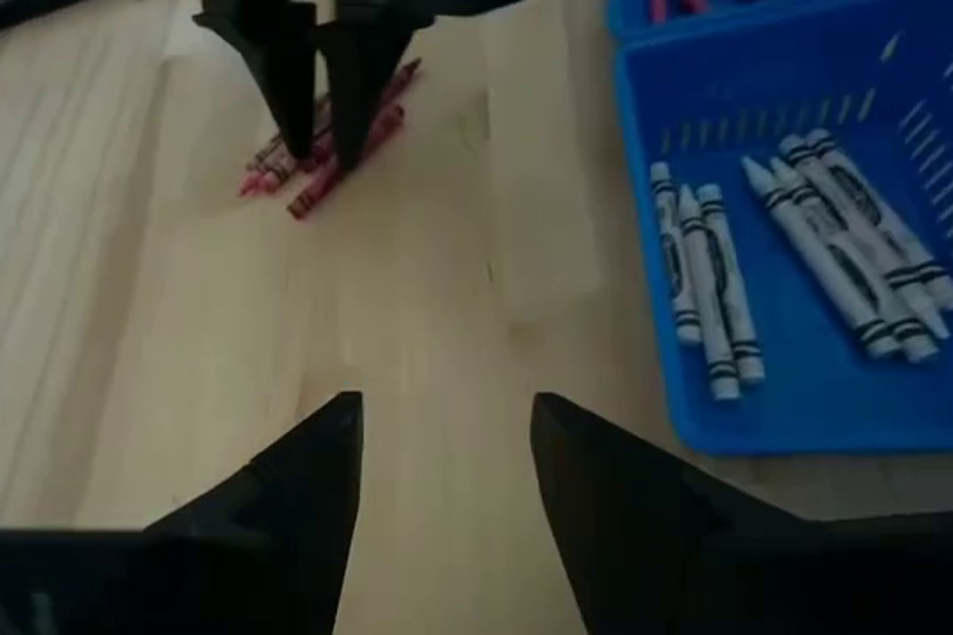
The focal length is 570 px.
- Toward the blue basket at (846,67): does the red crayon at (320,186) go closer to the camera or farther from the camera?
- closer
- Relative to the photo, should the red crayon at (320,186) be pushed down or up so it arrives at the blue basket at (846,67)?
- up
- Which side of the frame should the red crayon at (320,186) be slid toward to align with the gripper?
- right
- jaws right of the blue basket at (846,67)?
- no
